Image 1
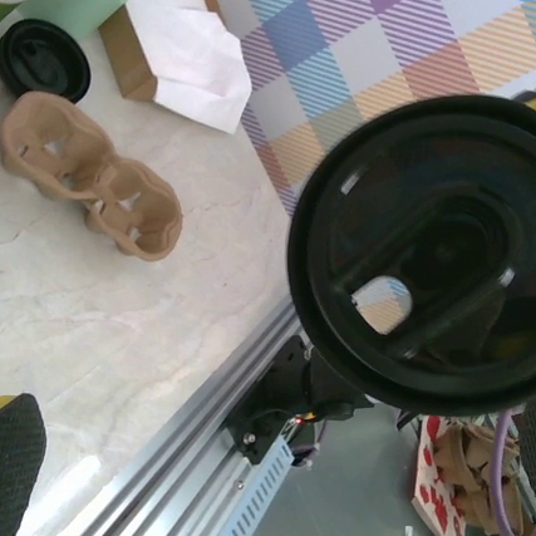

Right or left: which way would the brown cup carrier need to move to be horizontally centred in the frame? right
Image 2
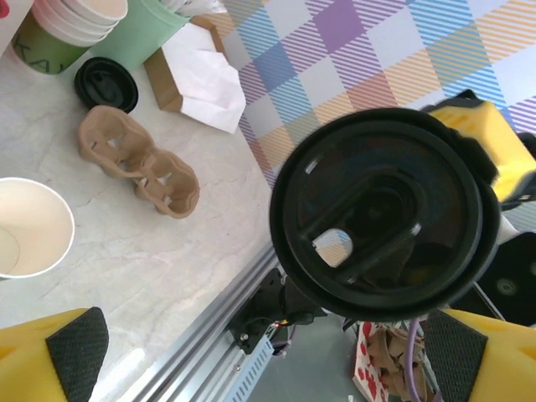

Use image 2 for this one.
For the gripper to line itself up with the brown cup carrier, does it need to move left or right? left
